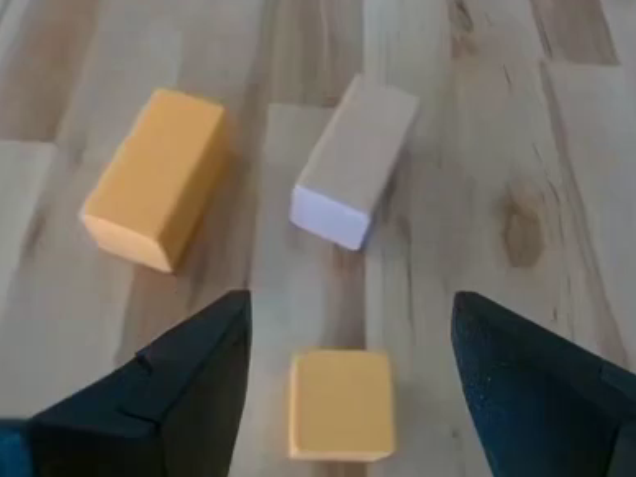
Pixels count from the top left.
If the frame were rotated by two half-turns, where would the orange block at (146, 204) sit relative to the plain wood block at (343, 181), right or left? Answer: Left.
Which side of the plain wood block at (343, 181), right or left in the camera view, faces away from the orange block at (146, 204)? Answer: Right.
